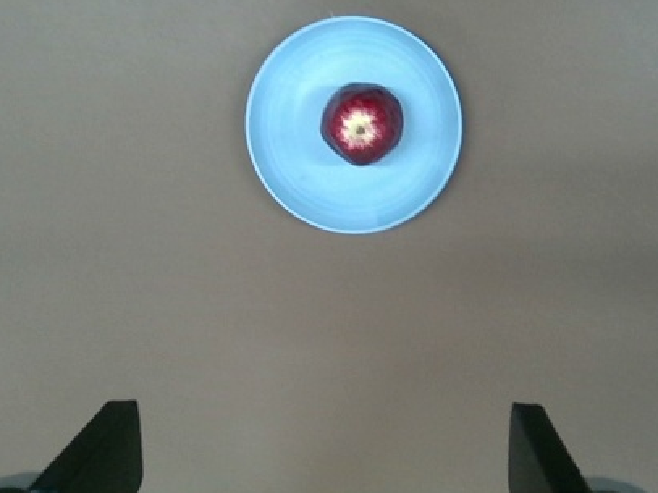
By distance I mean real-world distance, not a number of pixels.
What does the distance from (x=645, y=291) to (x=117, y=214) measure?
21.03 inches

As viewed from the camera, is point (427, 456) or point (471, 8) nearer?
point (471, 8)

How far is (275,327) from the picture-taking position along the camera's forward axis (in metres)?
0.655

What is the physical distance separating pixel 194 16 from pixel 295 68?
108mm

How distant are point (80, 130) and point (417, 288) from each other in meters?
0.369

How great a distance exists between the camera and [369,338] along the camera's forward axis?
2.129ft

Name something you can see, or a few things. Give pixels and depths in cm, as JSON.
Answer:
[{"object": "plate", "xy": [293, 157], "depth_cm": 60.2}, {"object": "apple", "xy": [362, 125], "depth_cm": 50.9}]

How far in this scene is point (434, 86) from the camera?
563 mm

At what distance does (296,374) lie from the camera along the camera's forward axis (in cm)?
66.6

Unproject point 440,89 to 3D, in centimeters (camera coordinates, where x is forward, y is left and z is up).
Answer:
(56.2, -10.2, 14.4)

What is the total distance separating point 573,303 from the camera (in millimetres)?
619

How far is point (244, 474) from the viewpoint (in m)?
0.702

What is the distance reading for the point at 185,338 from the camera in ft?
2.190

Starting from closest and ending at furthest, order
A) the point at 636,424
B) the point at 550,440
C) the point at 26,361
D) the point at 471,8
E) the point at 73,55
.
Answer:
1. the point at 550,440
2. the point at 471,8
3. the point at 73,55
4. the point at 636,424
5. the point at 26,361

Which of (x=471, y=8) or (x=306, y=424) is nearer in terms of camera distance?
(x=471, y=8)

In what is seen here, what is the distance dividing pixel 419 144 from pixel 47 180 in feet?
1.219

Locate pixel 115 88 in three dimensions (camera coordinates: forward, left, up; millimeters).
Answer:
(607, 206, 153)

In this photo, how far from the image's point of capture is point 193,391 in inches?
26.87
